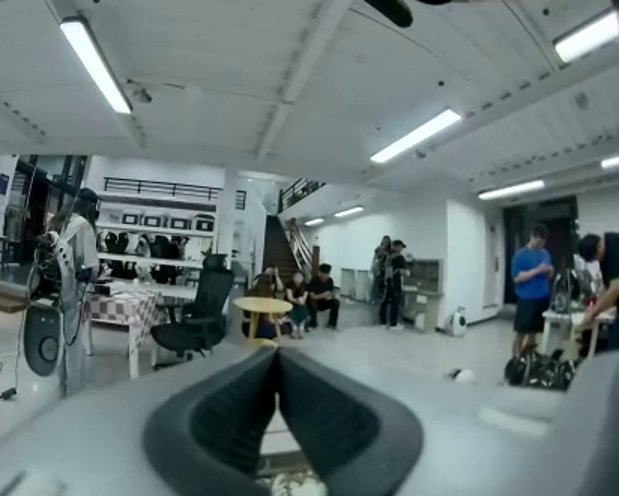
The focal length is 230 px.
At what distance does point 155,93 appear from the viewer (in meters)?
1.791

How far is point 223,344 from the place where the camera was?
257.9 cm

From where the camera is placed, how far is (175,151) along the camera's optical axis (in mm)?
2965

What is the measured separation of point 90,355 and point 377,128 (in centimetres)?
417.3

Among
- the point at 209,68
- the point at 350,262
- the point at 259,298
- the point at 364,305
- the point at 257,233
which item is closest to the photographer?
the point at 209,68

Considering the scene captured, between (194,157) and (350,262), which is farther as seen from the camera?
(350,262)

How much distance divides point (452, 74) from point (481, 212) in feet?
12.349

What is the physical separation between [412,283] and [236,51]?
4.622m

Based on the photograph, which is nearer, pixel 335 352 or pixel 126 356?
pixel 126 356

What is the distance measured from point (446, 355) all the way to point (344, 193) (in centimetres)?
348.3

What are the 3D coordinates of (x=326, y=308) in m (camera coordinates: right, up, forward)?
(0.297, -1.006, 3.728)

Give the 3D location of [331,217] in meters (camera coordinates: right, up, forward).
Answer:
(0.554, 0.768, 5.666)

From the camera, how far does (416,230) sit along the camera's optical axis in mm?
4400

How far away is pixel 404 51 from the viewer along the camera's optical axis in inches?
58.21

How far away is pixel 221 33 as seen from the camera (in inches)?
49.23

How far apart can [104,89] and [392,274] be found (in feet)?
16.003

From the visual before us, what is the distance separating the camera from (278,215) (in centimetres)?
533.9

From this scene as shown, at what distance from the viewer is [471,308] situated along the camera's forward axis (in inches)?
165.87

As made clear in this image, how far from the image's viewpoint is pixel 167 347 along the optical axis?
1.459 m

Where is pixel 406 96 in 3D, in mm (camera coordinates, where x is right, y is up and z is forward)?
(1067, 1551, 2055)

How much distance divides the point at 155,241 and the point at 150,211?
3.819 feet

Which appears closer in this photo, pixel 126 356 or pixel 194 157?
pixel 126 356

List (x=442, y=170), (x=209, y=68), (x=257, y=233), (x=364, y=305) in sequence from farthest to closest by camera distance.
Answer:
(x=257, y=233), (x=364, y=305), (x=442, y=170), (x=209, y=68)
